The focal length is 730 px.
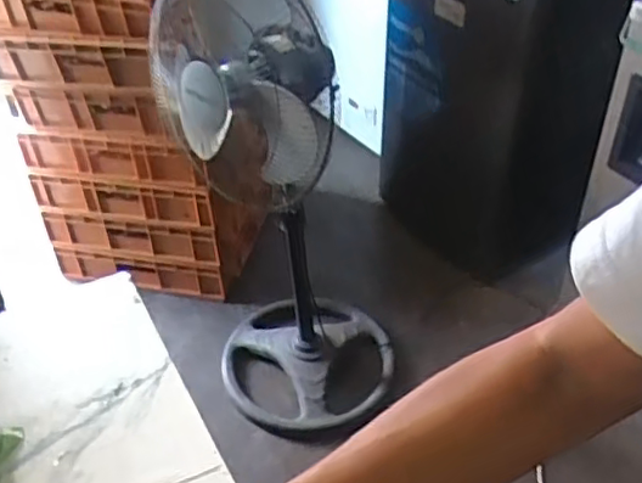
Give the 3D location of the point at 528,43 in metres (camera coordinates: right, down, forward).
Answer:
(0.438, -0.417, 1.619)

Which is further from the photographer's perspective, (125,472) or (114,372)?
(114,372)

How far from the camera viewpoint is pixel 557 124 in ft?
5.977

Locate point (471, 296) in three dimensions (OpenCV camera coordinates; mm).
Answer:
(419, 156, 2060)

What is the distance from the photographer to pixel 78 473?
2.453 feet

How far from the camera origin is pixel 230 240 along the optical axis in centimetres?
197.3

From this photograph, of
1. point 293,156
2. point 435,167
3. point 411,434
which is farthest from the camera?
point 435,167

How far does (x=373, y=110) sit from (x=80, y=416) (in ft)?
6.292

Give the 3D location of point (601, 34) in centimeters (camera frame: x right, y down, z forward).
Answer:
(60.9, -44.7, 167.4)

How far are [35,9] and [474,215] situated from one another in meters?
1.198

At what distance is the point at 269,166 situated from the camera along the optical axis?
1.192 m

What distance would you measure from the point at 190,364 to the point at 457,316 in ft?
2.530

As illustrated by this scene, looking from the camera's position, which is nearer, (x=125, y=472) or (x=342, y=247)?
(x=125, y=472)

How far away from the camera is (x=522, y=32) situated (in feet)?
5.238

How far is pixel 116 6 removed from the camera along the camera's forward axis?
1.656 meters

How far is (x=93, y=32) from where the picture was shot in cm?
171.1

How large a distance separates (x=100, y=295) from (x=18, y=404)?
0.659ft

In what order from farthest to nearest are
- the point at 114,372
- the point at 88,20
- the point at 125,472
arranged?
the point at 88,20 > the point at 114,372 > the point at 125,472

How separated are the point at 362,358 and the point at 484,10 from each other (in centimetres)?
81.0

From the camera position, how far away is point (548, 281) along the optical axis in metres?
2.119

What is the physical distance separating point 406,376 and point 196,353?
0.600 m

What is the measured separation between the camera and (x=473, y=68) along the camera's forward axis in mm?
1722

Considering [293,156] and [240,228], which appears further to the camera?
[240,228]
